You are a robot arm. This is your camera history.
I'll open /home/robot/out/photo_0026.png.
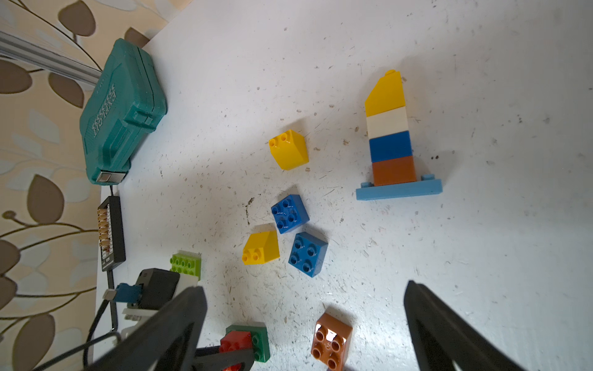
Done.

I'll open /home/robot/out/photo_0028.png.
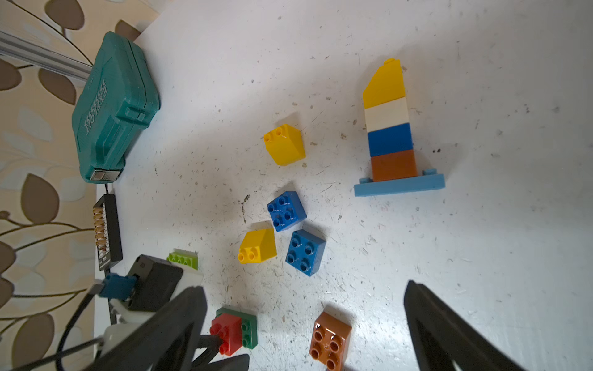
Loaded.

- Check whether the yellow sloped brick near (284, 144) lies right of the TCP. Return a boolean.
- False
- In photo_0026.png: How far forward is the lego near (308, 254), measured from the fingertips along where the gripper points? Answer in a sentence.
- Moving straight along its axis, the tool tip reaches the level of the lego near (308, 254) after 9.7 cm.
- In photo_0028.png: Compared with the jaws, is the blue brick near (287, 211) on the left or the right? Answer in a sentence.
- The lateral correction needed for the blue brick near (287, 211) is to the left.
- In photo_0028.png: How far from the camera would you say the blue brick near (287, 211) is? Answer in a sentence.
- The blue brick near (287, 211) lies at roughly 21.9 cm from the camera.
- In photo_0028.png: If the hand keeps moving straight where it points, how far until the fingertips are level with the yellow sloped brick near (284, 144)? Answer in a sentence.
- Ignoring sideways offset, the yellow sloped brick near (284, 144) is ahead of the fingertips along the gripper's axis by 15.2 cm.
